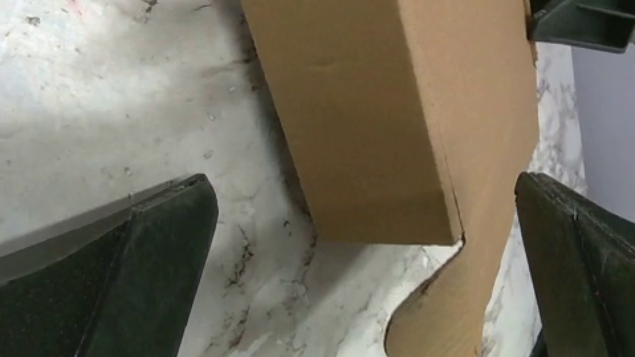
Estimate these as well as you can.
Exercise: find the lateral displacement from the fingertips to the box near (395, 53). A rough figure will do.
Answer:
1 cm right
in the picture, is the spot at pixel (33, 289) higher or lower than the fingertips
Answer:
lower
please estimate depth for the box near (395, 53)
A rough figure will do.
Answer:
14 cm
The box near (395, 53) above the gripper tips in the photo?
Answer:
yes
